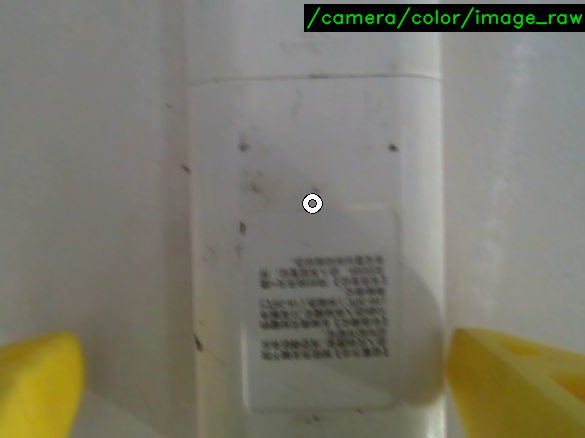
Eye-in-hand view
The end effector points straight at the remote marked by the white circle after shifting 0.9 centimeters to the right and 3.3 centimeters up.
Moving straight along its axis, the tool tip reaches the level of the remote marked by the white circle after 0.7 centimeters.
